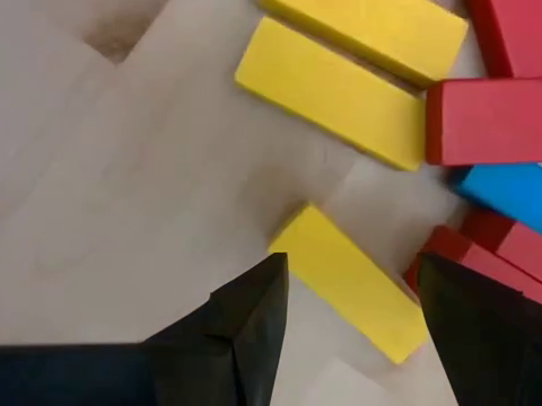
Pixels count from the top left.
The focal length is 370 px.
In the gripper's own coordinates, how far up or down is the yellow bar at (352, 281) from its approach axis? You'd move 2 centimeters down.
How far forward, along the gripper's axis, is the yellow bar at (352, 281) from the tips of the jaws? Something like 3 centimeters.
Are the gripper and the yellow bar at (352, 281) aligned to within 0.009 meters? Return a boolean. false
